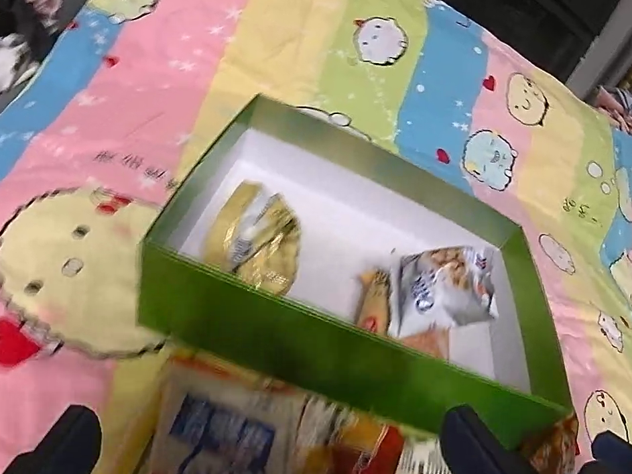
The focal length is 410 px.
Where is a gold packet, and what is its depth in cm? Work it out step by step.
Position in the image: (257, 240)
Endpoints: (216, 215), (297, 256)
Span in pixels = sqrt((297 - 216)^2 + (256 - 215)^2) = 91 px
Real span: about 5.6 cm
Depth = focal length * real span / span in pixels = 410 * 5.6 / 91 = 25.2 cm
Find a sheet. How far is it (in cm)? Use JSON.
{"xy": [5, 363], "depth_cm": 17.4}
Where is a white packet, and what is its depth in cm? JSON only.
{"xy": [448, 283], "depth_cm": 23.9}
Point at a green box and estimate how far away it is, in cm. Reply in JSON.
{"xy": [328, 354], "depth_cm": 20.3}
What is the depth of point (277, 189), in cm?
35.0
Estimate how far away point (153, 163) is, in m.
0.313
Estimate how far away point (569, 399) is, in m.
0.204
